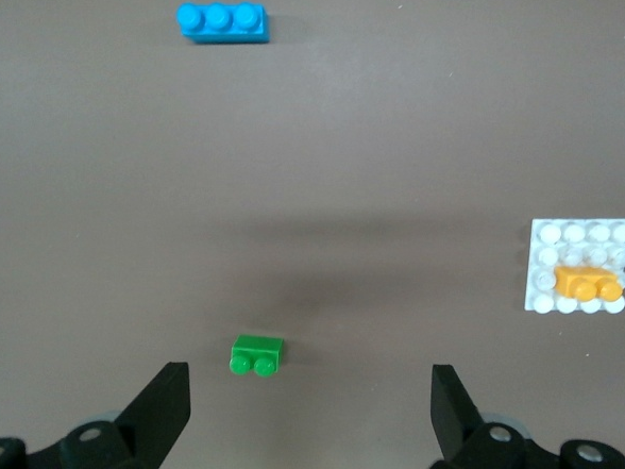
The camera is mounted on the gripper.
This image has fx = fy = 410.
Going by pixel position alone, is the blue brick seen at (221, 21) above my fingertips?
yes
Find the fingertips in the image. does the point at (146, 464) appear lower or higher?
lower
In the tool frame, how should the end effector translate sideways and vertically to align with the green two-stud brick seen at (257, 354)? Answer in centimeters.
left by 9.6 cm and down by 15.0 cm
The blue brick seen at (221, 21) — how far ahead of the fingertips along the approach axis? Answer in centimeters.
around 31.7 cm
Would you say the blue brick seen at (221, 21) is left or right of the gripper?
left
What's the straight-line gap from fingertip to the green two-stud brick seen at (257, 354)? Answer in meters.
around 0.407 m
